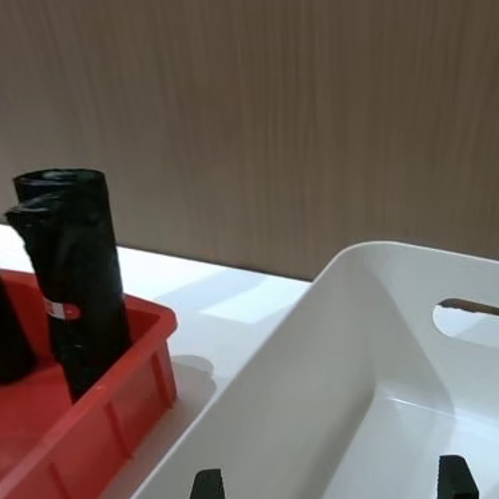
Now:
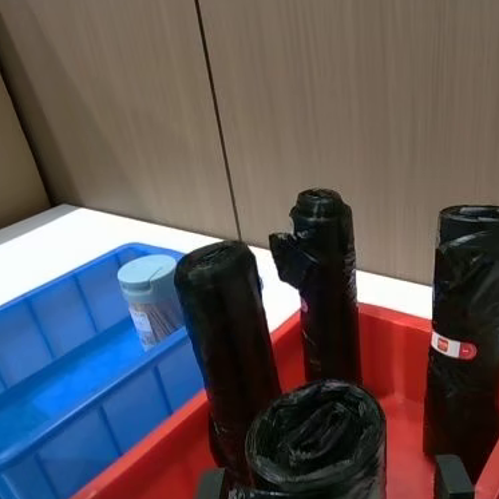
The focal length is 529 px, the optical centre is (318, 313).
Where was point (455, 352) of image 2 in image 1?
[61, 314]
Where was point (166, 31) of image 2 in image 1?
out of view
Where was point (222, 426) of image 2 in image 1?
out of view
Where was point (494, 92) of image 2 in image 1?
[156, 58]
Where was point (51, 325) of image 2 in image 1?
out of view
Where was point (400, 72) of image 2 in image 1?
[70, 34]
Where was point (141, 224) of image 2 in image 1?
out of view
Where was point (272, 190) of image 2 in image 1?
out of view
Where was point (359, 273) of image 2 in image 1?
hidden
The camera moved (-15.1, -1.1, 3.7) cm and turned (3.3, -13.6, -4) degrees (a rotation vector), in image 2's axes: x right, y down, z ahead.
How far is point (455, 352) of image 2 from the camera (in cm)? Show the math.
Match in image 1: (61, 314)
Lens distortion: small
Without the rotation = (61, 314) rotated by (-3.3, 13.6, 4) degrees = (202, 331)
Shift in x = 202 − 455 = -253 px
Pixels from centre = 202 − 318 = -116 px
Depth = (focal length × move right − pixels from centre × move ahead) / shift = (529 × (-15.1) − (-116) × 3.7) / (-253) = (-7987.9 − (-429.2)) / (-253) = -7558.7 / (-253) = 29.9 cm
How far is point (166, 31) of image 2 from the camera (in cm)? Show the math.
Match in image 1: out of view, so can't triangulate
Depth ≈ 55.8 cm
